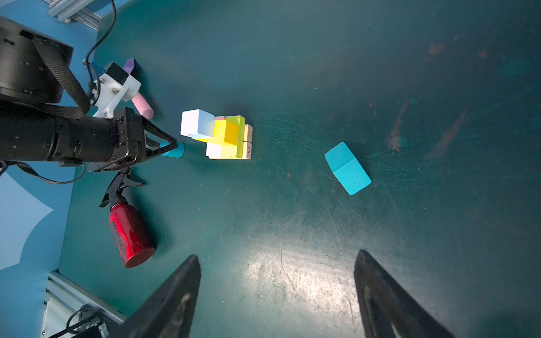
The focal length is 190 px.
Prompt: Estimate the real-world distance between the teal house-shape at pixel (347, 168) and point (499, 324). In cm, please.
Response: 18.0 cm

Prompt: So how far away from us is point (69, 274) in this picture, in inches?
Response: 19.5 in

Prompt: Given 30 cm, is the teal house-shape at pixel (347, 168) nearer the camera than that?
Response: Yes

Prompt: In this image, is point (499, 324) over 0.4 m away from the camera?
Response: No

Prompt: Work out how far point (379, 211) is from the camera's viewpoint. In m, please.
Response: 0.219 m

